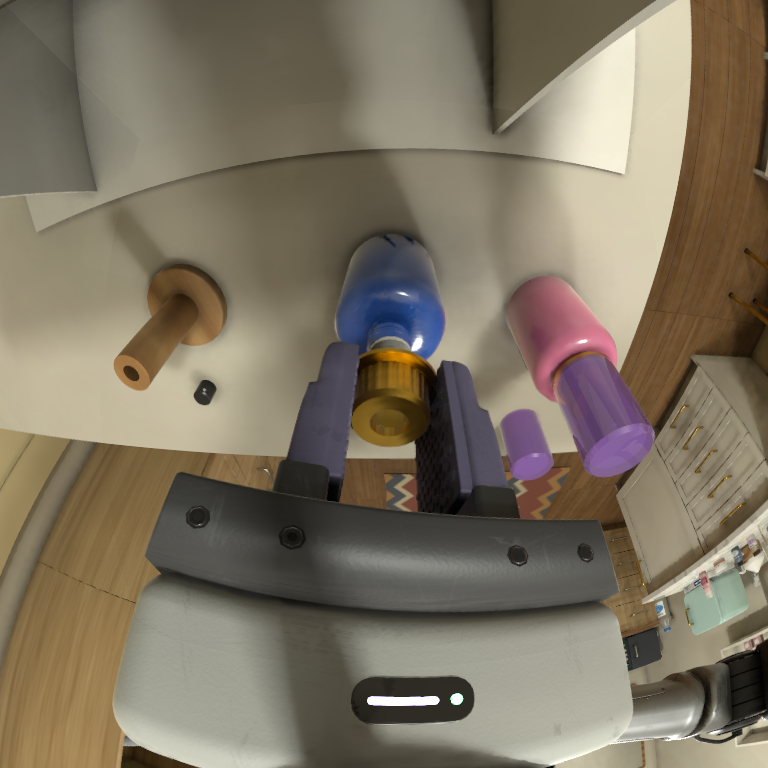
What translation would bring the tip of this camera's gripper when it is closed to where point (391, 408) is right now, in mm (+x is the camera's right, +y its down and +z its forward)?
(0, 5, -16)

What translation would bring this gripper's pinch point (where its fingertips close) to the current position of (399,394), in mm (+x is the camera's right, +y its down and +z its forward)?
(3, 0, -19)

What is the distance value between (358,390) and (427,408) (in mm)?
23

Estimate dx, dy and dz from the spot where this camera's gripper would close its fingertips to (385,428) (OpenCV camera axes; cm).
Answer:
(-0.2, 1.3, -0.4)

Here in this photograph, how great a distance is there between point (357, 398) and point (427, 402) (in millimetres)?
24

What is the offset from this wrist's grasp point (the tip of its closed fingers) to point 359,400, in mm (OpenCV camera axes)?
(-10, 2, -16)

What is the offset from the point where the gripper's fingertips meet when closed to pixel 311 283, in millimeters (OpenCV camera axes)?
(-48, -67, 88)

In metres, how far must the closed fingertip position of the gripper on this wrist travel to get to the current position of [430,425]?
0.021

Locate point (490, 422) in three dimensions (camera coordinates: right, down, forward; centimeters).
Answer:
(3.1, 1.1, 10.1)

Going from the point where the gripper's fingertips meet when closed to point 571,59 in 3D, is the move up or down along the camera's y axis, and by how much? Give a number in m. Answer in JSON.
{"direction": "up", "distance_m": 0.095}

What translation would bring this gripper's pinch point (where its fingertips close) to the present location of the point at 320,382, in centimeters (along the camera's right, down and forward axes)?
(-2.0, -0.4, -3.2)

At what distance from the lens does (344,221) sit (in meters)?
0.193

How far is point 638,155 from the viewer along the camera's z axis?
14.8 centimetres

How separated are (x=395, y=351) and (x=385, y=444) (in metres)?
0.033

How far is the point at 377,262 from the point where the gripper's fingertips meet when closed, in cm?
6.8

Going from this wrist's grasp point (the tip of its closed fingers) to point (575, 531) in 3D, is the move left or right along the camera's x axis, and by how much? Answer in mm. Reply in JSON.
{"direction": "right", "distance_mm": 41}

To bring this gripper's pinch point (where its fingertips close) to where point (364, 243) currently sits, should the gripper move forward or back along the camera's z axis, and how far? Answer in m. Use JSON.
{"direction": "forward", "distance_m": 0.066}

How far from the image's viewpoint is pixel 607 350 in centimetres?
16.1

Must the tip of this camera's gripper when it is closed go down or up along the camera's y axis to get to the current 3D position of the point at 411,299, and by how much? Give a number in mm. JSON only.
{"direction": "up", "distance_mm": 39}

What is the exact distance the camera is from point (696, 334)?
1.148 metres
